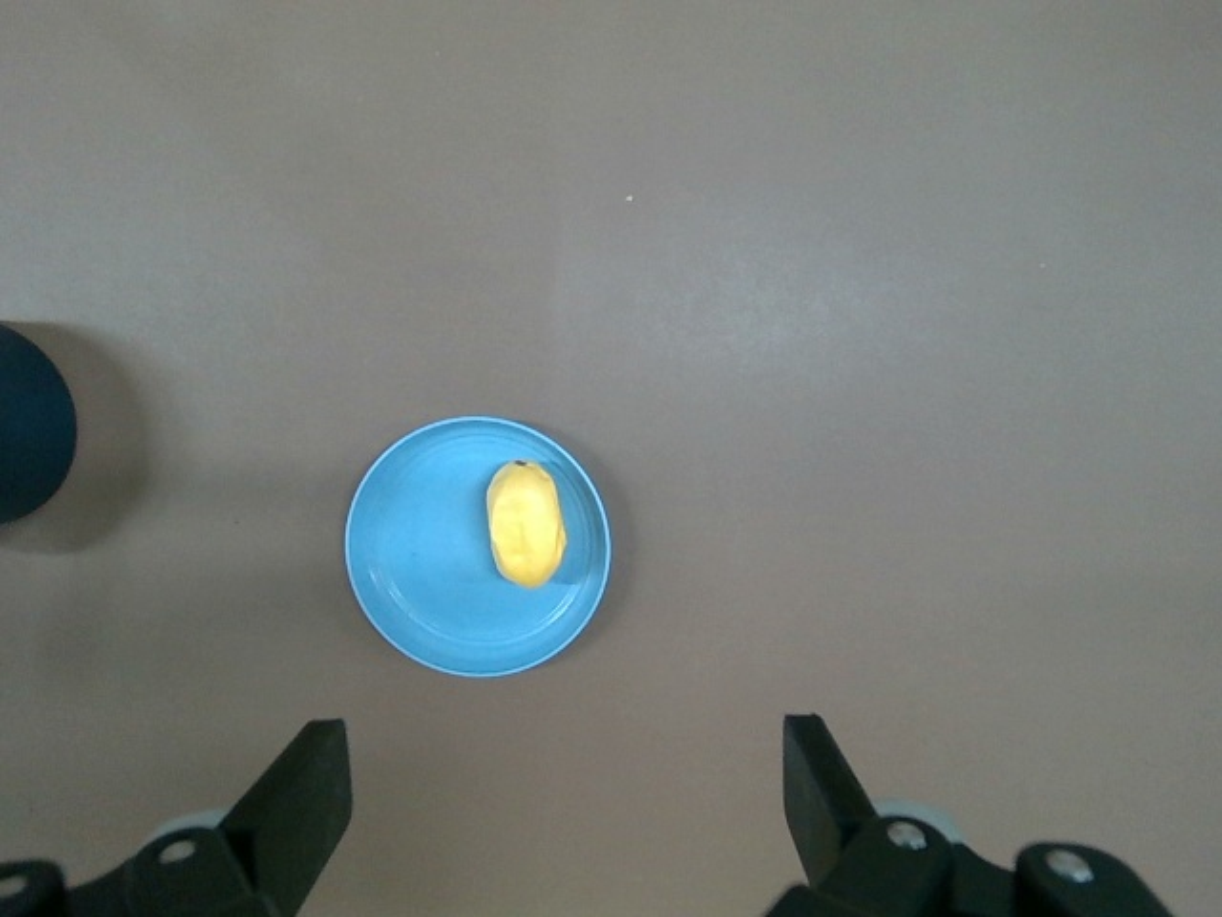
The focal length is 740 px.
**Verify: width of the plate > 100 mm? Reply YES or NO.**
YES

